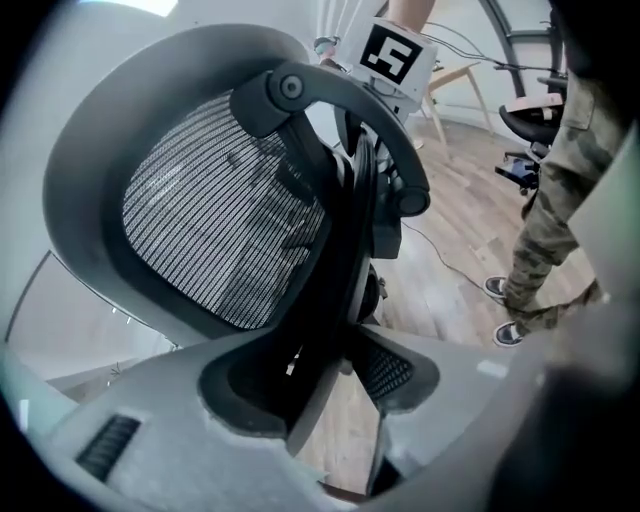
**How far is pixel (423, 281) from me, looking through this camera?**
82.0 centimetres

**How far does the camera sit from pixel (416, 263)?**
91.2 centimetres

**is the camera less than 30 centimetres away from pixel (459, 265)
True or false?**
false

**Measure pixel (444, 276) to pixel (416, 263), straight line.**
20.4 centimetres

